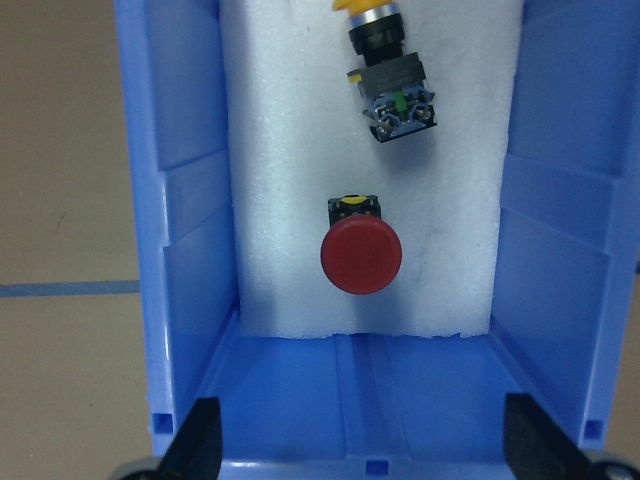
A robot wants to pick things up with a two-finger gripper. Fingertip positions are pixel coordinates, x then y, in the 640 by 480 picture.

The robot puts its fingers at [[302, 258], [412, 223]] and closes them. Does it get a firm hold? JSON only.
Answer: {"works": true}

